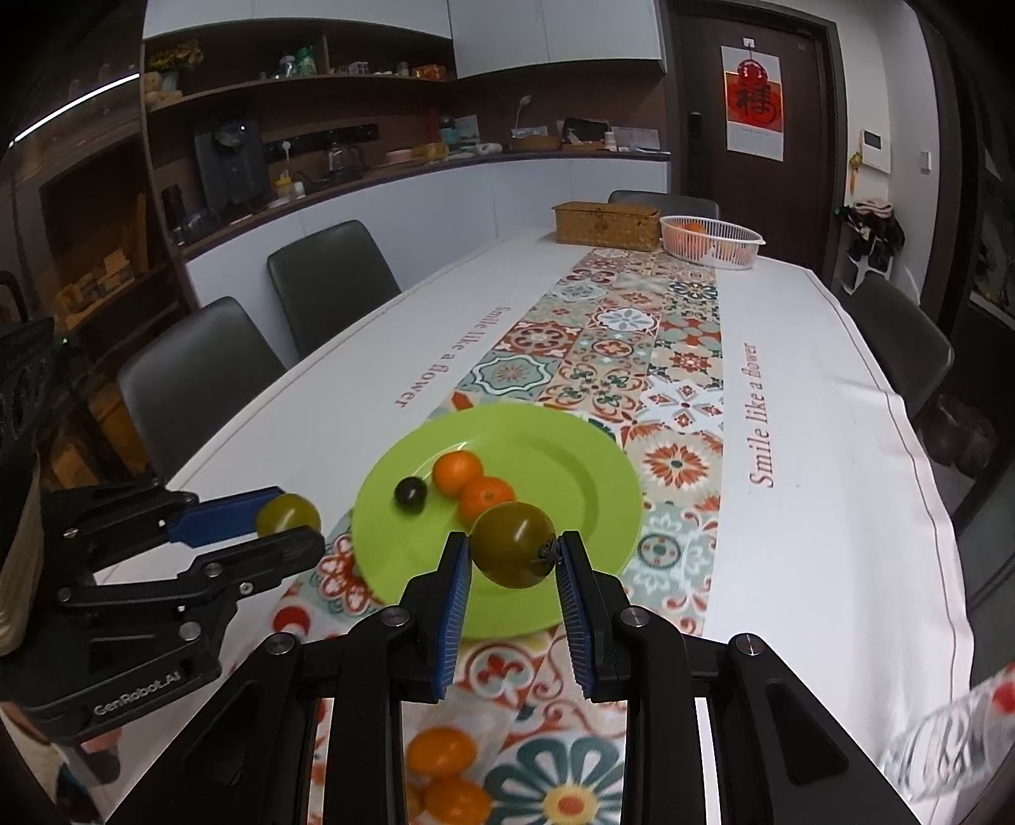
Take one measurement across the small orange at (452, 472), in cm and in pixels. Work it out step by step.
True size ≈ 3.8 cm
Edges: (436, 487), (474, 454)
Apparent size = √((474 - 436)² + (487 - 454)²) = 50 px
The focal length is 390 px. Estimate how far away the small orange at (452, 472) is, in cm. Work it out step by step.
Depth = focal length · true size / apparent size = 390 · 3.8 / 50 = 29.6 cm
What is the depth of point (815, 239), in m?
1.491
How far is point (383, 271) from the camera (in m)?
1.091
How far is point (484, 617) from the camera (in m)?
0.218
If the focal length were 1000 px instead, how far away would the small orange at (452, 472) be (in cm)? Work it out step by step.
Depth = focal length · true size / apparent size = 1000 · 3.8 / 50 = 76.0 cm
